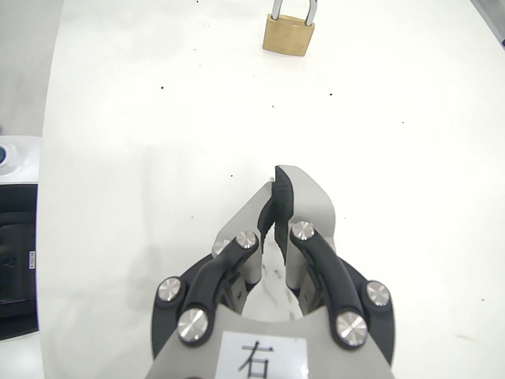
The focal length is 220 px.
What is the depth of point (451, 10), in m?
0.297
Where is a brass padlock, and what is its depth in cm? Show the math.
Position in the image: (288, 35)
Endpoints: (269, 14), (312, 21)
Size in the image = √((312 - 269)² + (21 - 14)²) = 44 px
Real size ≈ 4.1 cm
Depth = focal length · real size / size in the image = 220 · 4.1 / 44 = 20.5 cm
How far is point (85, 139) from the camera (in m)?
0.167
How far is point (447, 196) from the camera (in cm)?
19.5
